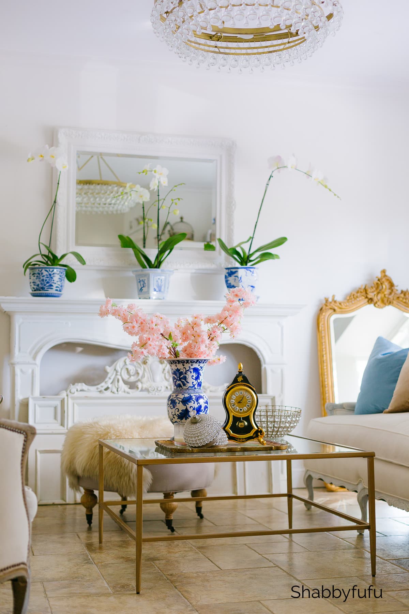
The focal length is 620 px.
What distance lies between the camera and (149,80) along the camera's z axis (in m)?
4.07

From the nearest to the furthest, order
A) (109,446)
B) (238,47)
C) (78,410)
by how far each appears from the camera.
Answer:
(109,446)
(238,47)
(78,410)

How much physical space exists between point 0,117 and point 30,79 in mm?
310

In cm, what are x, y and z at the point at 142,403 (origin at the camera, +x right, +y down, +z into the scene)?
(-38, 59, 379)

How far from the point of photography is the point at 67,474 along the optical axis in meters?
3.02

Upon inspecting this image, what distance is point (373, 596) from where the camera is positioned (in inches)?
79.6

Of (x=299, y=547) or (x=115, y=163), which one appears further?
(x=115, y=163)

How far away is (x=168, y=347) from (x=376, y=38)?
248cm

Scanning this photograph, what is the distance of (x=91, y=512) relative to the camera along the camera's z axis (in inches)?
119

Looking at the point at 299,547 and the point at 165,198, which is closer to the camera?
the point at 299,547

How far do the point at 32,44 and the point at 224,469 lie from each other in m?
2.83

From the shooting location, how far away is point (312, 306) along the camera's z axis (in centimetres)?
420

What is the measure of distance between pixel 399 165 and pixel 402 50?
811 mm

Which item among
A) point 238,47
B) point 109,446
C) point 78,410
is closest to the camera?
point 109,446

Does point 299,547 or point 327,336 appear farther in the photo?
point 327,336

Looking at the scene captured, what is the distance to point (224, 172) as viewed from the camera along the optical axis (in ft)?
13.5

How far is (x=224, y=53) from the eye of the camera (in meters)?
2.89

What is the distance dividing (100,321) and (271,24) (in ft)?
6.33

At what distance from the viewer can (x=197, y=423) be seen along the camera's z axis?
2.20 m

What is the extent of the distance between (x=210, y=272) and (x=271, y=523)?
166 cm

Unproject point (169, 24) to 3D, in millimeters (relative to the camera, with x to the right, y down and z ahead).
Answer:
(-151, -1221, 2701)

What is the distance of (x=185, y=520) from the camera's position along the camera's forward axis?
312cm

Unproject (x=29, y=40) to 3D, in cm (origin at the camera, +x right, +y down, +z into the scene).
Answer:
(-104, -159, 373)
